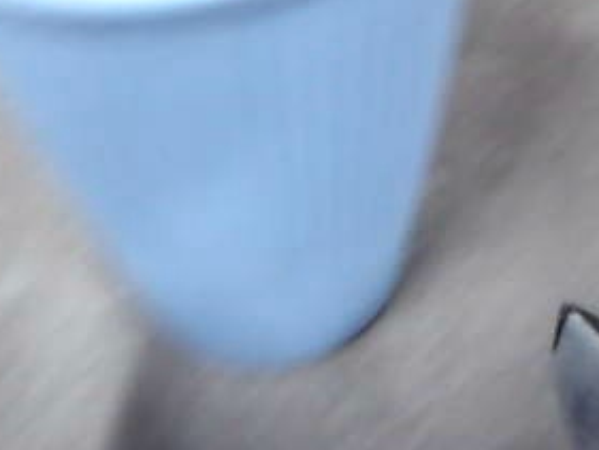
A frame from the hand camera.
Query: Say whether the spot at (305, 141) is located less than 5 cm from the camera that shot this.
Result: No
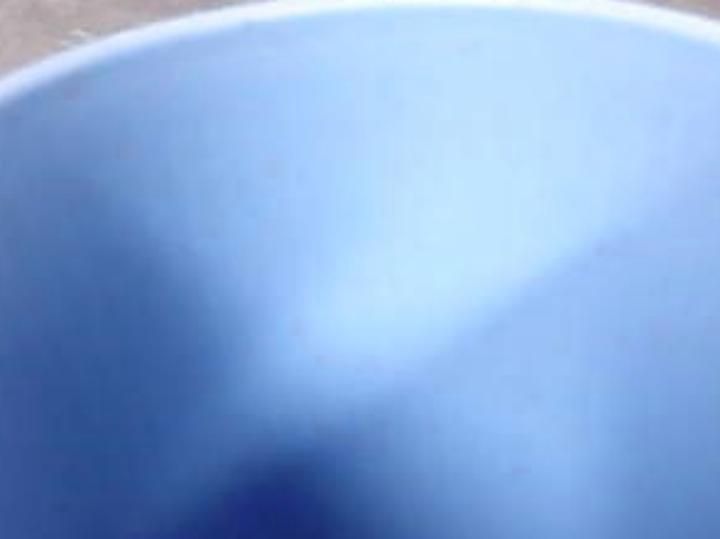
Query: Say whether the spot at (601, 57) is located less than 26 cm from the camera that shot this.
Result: Yes
